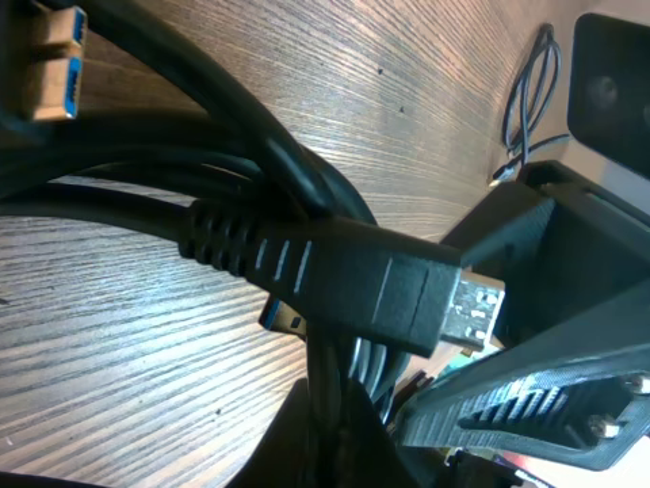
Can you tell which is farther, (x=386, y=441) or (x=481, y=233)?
(x=481, y=233)

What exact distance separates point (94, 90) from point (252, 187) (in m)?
0.055

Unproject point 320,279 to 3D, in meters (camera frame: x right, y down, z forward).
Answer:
(-0.001, 0.007, 0.089)

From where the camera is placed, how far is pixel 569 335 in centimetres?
10.9

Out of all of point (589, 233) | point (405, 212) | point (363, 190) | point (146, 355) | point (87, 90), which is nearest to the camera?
point (87, 90)

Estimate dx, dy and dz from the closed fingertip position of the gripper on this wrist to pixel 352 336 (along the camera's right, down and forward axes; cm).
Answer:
(0.5, -1.5, -0.3)

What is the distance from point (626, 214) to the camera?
0.139 metres

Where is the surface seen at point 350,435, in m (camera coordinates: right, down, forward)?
(0.004, 0.030, 0.068)

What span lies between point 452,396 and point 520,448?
0.125 feet

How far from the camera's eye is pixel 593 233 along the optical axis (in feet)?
0.438

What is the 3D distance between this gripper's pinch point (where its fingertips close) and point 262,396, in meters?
0.175

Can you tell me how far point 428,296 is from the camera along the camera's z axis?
0.282 ft

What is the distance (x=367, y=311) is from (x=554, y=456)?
87 millimetres

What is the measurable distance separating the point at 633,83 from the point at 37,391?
195 millimetres

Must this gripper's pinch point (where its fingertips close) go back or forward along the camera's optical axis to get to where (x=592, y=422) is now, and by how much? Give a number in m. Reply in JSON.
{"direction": "forward", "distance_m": 0.031}

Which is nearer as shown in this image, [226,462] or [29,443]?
[29,443]

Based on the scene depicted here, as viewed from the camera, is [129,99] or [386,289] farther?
[129,99]

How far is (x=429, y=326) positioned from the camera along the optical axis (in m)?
0.086

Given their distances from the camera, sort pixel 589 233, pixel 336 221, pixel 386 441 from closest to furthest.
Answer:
1. pixel 386 441
2. pixel 336 221
3. pixel 589 233

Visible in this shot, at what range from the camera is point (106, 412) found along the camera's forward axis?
16.4cm

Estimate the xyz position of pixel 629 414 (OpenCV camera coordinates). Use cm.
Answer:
(8.6, 4.8, 12.2)

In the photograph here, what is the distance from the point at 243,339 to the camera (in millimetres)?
216

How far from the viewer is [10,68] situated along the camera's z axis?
0.214 ft

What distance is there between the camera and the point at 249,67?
149 mm

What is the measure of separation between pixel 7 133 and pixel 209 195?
37mm

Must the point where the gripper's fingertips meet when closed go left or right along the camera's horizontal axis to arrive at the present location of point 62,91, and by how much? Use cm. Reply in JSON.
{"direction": "left", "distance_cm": 4.0}
